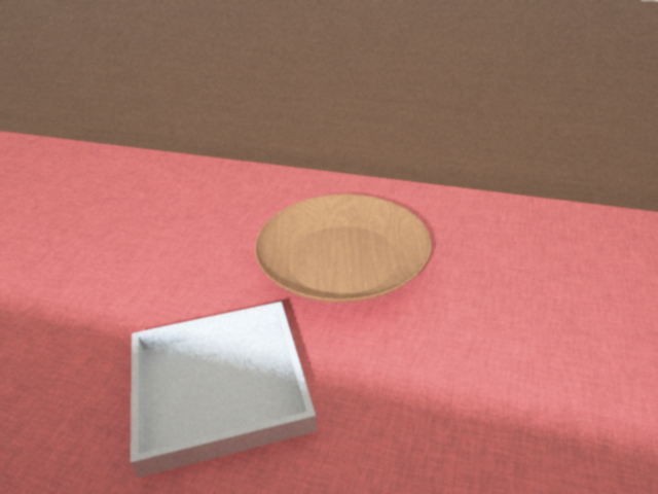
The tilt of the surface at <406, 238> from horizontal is 28 degrees.
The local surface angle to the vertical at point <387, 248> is 89 degrees.
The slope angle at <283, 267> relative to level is 24 degrees.
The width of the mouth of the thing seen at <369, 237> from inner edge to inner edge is 21.4 centimeters.
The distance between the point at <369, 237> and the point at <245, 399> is 29.3 centimeters.
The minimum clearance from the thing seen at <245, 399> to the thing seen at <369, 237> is 1.6 centimeters.
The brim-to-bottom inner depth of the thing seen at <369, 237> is 2.7 centimeters.
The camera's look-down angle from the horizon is 37 degrees.
